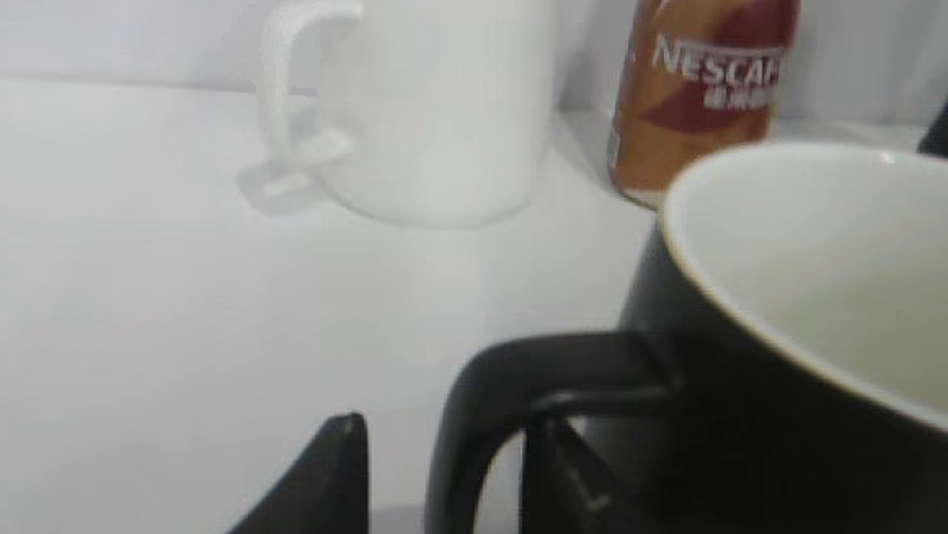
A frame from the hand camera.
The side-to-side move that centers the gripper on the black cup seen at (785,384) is 4.1 cm right.
